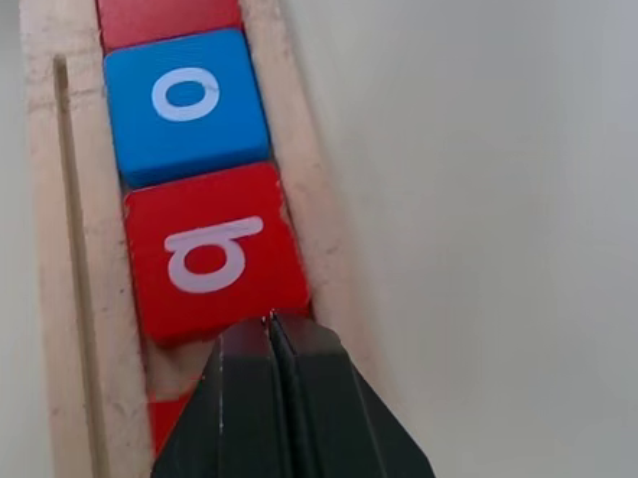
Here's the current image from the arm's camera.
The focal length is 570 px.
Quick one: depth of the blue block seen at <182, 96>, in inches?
about 4.8 inches
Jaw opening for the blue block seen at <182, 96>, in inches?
about 1.3 inches
